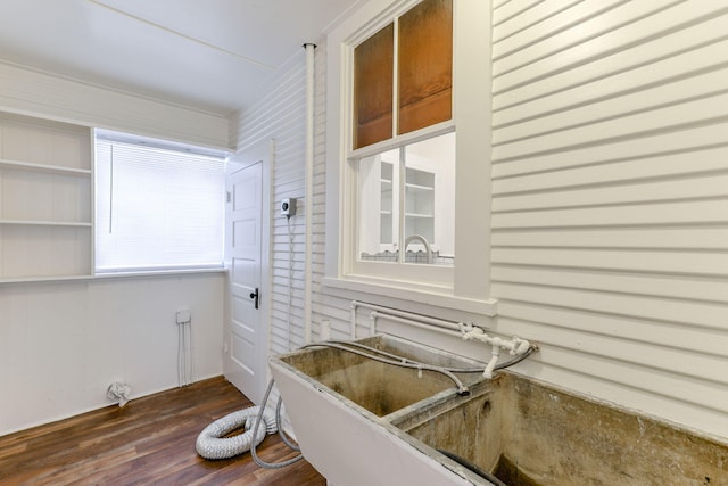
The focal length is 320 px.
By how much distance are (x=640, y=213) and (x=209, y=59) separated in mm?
2586

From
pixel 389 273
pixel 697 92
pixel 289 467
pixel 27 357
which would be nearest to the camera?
pixel 697 92

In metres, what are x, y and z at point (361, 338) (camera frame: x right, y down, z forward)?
(-0.01, 0.48, 1.60)

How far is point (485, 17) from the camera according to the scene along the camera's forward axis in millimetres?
1183

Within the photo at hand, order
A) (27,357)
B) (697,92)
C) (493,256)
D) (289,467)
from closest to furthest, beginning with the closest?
(697,92), (493,256), (289,467), (27,357)

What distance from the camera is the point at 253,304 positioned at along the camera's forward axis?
2.73 m

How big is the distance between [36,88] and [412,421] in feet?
11.1

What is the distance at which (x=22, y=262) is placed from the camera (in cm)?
234

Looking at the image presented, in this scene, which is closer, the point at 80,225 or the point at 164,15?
the point at 164,15

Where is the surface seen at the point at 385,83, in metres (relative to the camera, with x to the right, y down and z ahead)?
(0.11, -0.85, 1.70)

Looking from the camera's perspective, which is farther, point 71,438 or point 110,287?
point 110,287

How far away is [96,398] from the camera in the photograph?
103 inches

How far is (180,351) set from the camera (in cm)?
302

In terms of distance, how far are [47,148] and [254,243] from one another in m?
1.67

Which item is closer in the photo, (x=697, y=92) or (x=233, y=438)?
(x=697, y=92)

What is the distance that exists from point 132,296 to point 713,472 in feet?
11.5

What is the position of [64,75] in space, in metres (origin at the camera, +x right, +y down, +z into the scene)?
(-2.29, -1.28, 2.45)

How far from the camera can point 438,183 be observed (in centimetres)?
219

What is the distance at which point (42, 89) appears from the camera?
94.1 inches

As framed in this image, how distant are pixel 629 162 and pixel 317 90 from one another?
179 centimetres

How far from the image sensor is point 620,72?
2.95 feet

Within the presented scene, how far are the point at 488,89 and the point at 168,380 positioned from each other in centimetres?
341

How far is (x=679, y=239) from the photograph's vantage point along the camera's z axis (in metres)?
0.82
